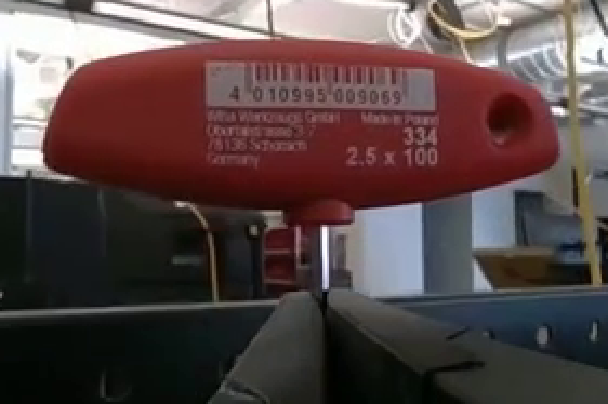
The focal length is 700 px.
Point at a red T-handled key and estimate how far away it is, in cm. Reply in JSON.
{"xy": [314, 130], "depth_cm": 10.6}
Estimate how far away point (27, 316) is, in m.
0.119
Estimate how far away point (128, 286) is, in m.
2.685
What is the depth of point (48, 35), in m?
4.160
